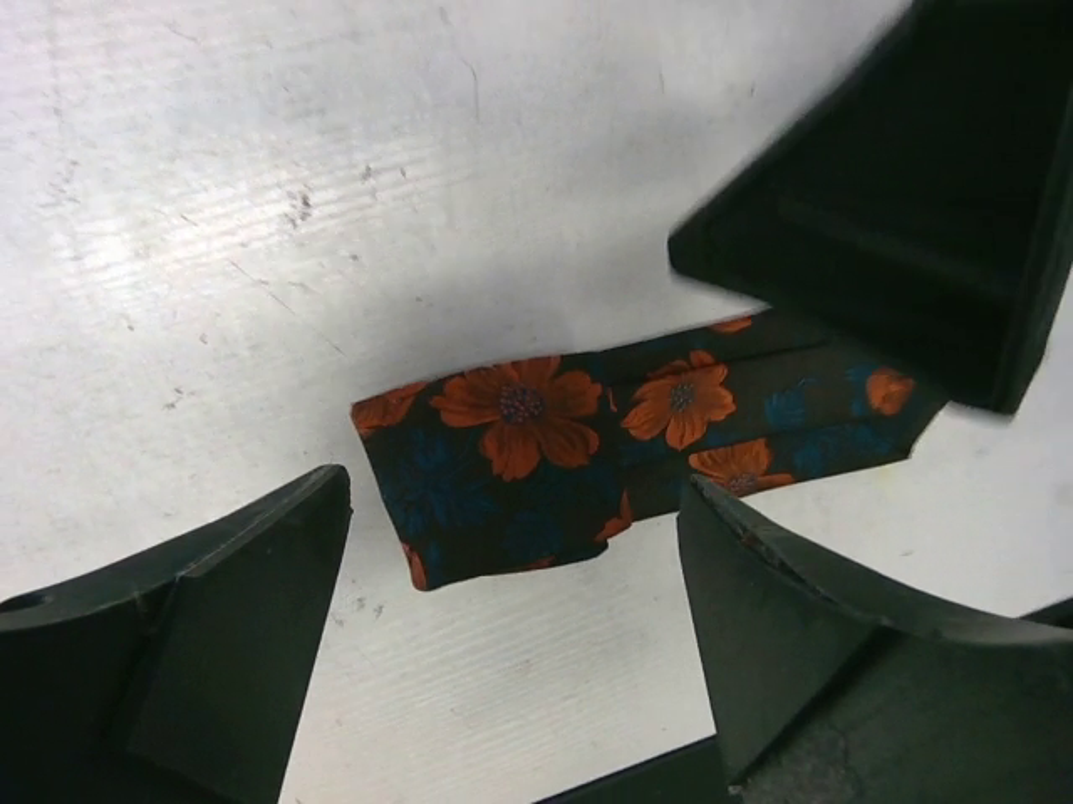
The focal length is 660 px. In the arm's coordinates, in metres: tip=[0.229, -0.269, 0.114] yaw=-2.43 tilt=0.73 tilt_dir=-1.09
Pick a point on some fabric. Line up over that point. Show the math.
Fabric: at (515, 464)
Spot straight below the gripper: (483, 435)
Gap right in the picture ≈ 0.009 m
Gap up in the picture ≈ -0.008 m
Picture right, in the arm's axes = (cos(yaw), sin(yaw)) = (cos(-2.43), sin(-2.43)) = (-0.757, -0.653)
Picture up, in the arm's axes = (-sin(yaw), cos(yaw)) = (0.653, -0.757)
Move = gap right * picture right + gap up * picture up = 0.009 * (-0.757, -0.653) + (-0.008) * (0.653, -0.757) = (-0.012, 0.000) m
Target = tip + move = (0.229, -0.269) + (-0.012, 0.000) = (0.217, -0.269) m
Length of the move = sqrt((-0.012)^2 + 0.000^2) = 0.012 m
Already lined up (within 0.02 m)? 0.012 < 0.02, so yes
